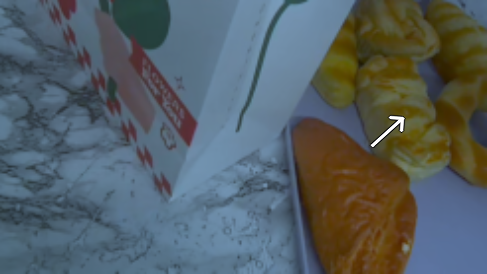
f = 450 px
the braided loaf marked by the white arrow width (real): 6 cm.
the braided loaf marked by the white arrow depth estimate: 37 cm.
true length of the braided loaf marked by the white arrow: 11 cm.
